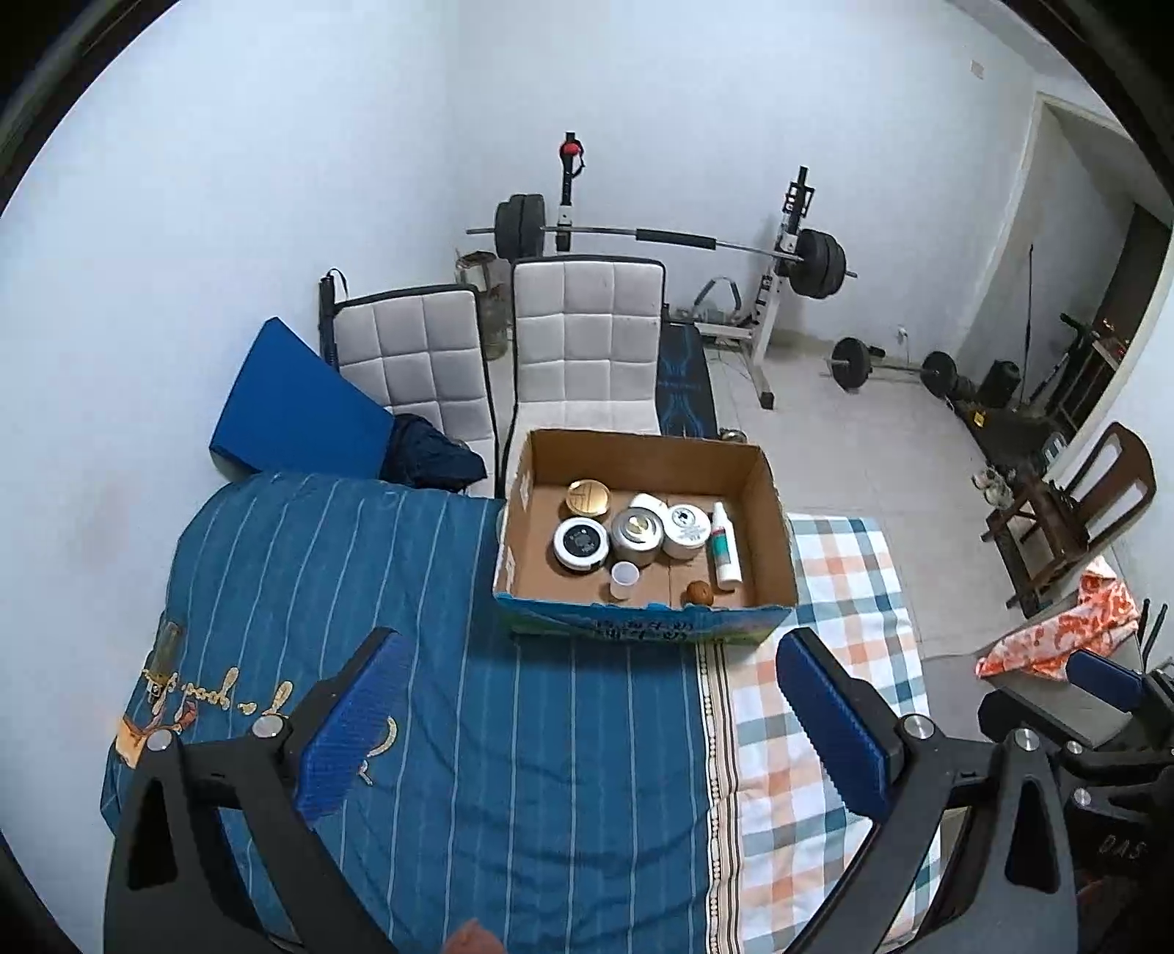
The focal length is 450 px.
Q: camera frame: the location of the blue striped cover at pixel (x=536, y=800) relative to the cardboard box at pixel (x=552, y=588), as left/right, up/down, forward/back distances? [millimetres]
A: left: 10 millimetres, down: 206 millimetres, back: 160 millimetres
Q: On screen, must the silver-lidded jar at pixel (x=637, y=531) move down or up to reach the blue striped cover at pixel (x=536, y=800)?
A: down
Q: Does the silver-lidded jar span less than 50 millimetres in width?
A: no
